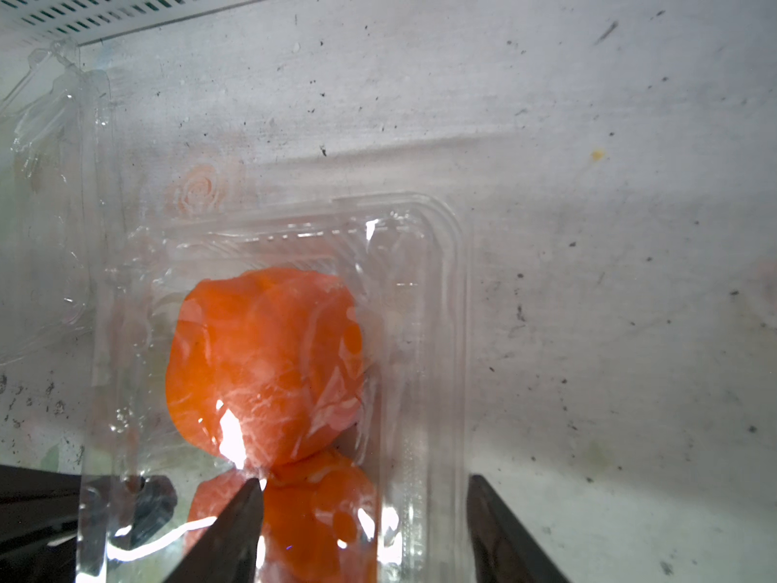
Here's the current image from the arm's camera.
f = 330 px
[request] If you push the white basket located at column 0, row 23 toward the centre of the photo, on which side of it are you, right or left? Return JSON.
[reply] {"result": "left"}
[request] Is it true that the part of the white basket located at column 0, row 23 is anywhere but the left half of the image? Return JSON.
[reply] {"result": "no"}
